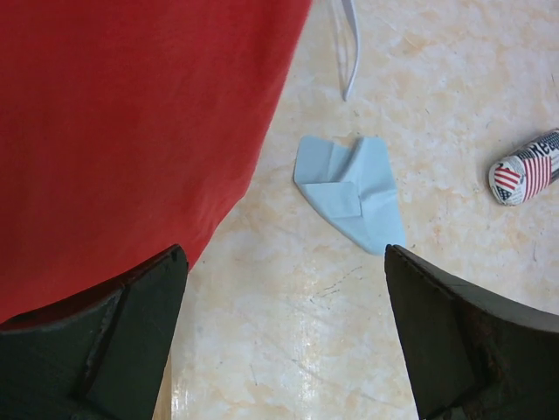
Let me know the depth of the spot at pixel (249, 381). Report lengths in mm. 312
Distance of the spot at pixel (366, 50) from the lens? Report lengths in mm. 417
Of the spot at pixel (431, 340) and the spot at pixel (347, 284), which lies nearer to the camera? spot at pixel (431, 340)
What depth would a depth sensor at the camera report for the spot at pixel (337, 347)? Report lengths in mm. 344
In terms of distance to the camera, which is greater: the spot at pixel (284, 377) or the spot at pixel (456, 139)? spot at pixel (456, 139)
